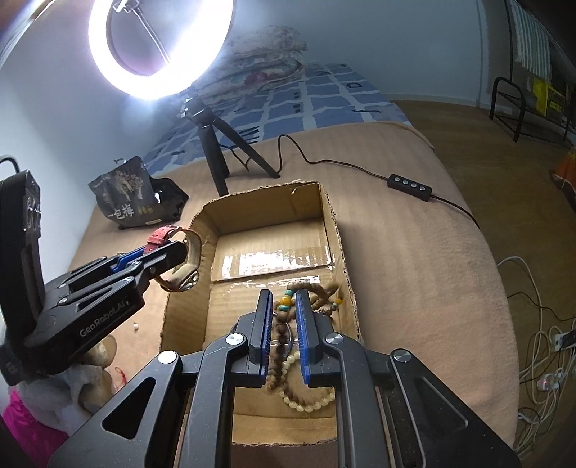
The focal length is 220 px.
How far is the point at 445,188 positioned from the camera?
0.897 feet

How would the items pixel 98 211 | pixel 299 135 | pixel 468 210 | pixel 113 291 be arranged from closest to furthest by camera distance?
pixel 113 291, pixel 468 210, pixel 299 135, pixel 98 211

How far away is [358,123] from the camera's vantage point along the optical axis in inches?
17.37

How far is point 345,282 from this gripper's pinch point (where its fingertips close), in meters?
0.068

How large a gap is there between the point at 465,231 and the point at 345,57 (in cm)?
139.5

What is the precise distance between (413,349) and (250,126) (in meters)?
0.675

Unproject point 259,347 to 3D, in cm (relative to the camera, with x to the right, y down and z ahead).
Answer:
(-0.9, 4.0, 7.4)

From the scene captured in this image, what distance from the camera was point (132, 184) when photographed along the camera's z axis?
0.342 m

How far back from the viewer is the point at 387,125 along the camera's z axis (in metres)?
0.414

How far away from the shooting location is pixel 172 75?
0.209 m

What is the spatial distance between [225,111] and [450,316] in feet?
3.185

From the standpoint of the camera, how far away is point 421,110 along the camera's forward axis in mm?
1072

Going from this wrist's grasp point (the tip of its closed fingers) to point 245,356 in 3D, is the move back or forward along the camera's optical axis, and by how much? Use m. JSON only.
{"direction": "back", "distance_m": 0.055}

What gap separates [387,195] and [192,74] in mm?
316

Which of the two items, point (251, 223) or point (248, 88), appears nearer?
point (251, 223)

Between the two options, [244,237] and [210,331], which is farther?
[244,237]

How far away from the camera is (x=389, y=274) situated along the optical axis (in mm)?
224

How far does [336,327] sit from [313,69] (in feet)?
4.428

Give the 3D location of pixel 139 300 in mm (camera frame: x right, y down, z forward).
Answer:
(-80, 34, 101)

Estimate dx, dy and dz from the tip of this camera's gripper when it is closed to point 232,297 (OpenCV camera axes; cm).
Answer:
(-6.2, 3.3, 12.6)

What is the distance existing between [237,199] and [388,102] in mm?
579

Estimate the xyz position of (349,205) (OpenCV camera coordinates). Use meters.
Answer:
(0.092, -0.048, 0.300)

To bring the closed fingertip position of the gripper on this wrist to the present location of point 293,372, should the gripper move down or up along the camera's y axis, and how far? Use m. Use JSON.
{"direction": "down", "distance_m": 0.089}

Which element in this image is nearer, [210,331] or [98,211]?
[210,331]

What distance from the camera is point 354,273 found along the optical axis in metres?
0.237

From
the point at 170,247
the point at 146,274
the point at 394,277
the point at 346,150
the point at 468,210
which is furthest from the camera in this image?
the point at 346,150

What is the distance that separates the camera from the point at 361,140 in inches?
15.54
